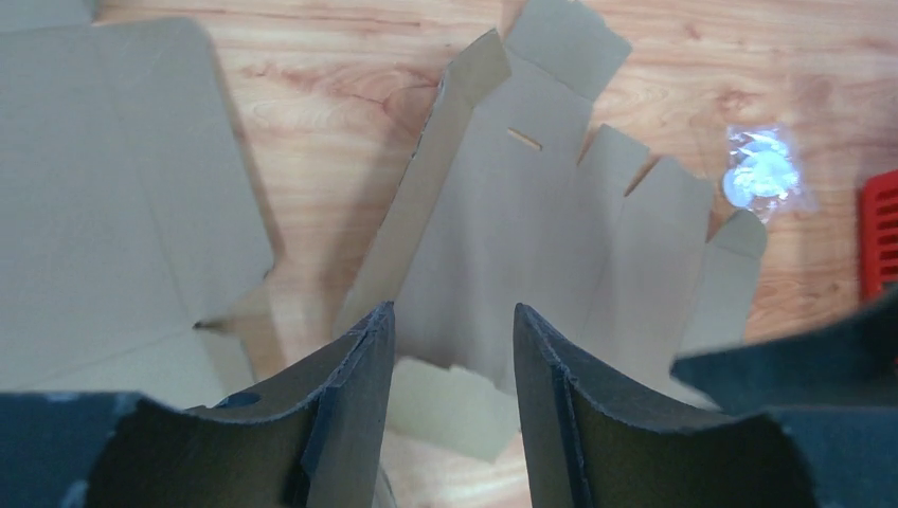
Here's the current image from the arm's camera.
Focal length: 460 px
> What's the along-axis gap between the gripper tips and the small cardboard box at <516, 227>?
~14.7 cm
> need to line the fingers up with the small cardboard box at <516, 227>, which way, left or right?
Right
